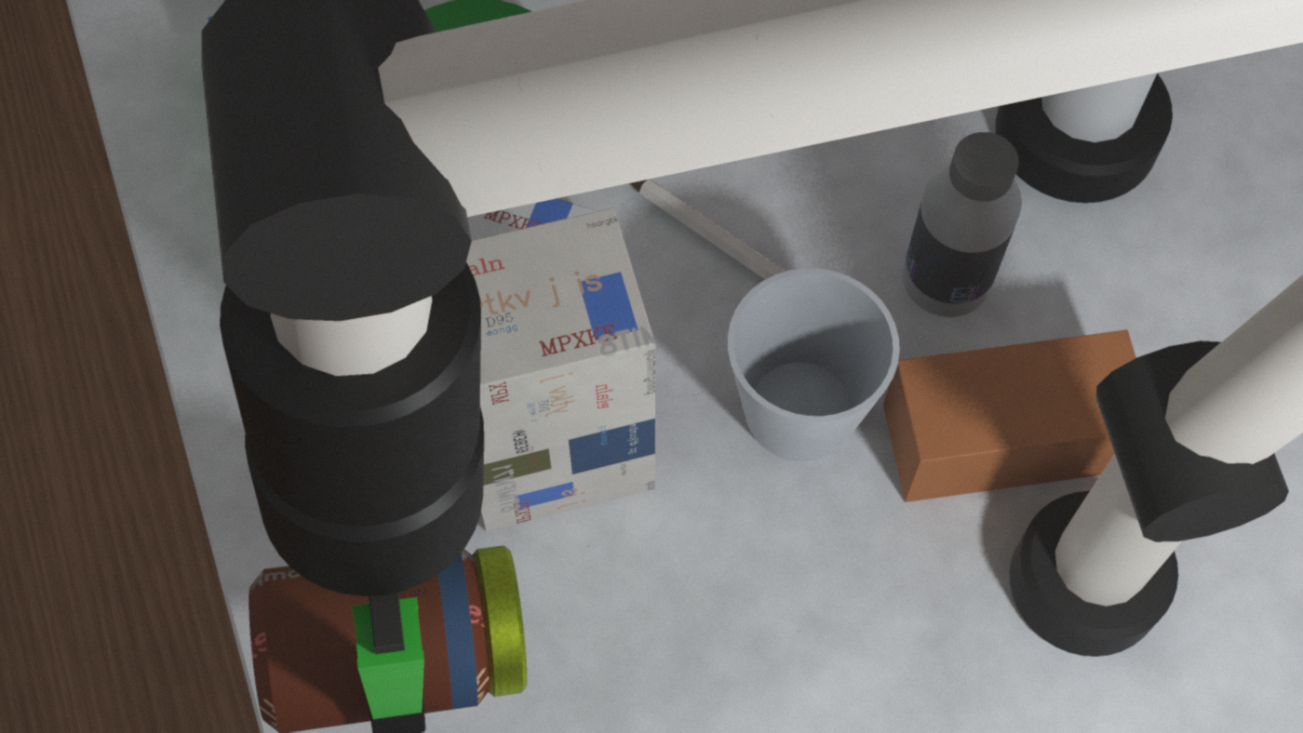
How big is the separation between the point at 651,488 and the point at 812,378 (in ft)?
0.331

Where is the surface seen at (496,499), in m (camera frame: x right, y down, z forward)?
(-0.072, 0.062, 0.789)

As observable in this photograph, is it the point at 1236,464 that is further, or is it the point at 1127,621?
the point at 1127,621

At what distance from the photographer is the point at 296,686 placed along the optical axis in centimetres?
63.6

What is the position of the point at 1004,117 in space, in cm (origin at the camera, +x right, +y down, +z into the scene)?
(18.7, -13.2, 89.5)

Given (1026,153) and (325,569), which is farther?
(1026,153)

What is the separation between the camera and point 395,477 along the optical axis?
0.470 m

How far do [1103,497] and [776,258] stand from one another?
25.1 cm

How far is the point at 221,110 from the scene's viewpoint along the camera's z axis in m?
0.376

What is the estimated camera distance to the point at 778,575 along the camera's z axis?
0.814 metres

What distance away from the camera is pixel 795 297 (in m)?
0.812

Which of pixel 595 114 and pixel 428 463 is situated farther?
pixel 428 463

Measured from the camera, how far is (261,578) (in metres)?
0.653

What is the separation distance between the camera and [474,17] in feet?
3.039

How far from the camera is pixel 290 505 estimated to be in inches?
19.43

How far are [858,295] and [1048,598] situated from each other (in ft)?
0.542

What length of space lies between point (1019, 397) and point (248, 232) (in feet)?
1.671
